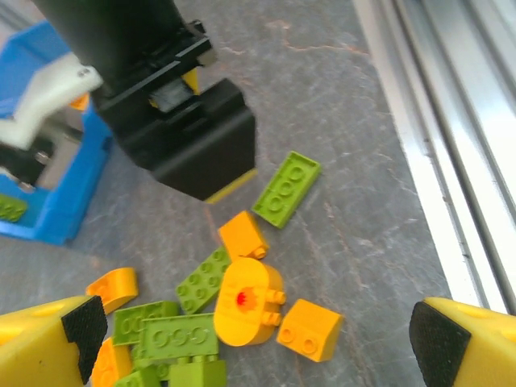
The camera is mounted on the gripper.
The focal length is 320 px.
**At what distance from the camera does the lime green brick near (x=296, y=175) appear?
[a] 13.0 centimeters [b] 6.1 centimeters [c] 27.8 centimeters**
c

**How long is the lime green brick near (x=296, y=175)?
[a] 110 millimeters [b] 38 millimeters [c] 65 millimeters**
c

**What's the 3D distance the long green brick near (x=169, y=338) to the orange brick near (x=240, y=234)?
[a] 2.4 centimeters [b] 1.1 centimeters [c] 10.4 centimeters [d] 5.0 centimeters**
c

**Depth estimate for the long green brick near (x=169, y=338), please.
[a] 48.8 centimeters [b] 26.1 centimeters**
b

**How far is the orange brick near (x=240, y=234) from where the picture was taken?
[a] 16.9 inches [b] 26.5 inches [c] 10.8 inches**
c

